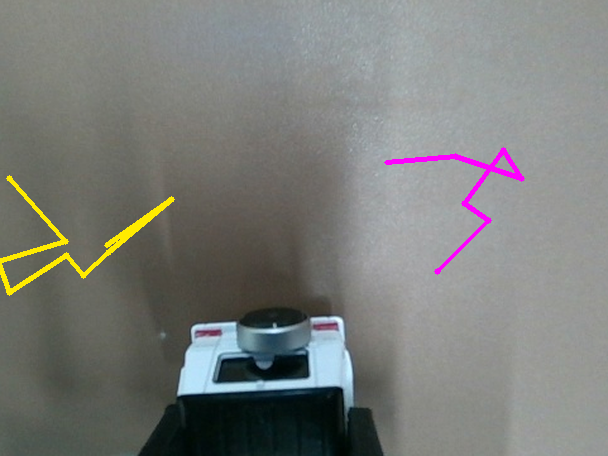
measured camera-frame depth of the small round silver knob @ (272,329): 14.3 cm
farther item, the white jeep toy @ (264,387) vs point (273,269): point (273,269)
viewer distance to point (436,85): 16.0 cm
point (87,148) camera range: 15.9 cm
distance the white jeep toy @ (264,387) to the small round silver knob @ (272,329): 1.7 cm
